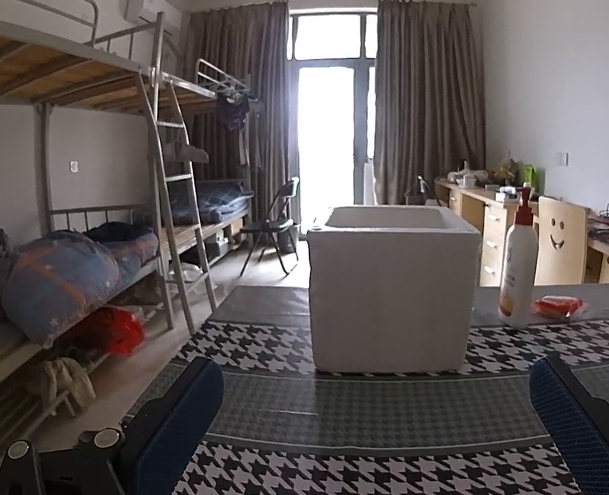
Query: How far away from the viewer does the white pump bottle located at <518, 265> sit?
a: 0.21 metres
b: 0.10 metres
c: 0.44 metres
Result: c
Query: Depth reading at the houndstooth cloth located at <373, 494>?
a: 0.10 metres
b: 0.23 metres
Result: b
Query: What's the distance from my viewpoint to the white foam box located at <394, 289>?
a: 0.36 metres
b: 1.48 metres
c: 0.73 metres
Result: a
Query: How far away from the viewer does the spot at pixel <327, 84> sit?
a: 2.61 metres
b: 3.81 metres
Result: b
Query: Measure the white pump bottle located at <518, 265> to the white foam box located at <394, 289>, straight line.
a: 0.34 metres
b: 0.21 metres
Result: b
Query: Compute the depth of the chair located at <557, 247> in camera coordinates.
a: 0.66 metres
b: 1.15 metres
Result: b
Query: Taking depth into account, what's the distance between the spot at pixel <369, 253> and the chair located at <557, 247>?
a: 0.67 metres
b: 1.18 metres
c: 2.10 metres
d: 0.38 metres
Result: b
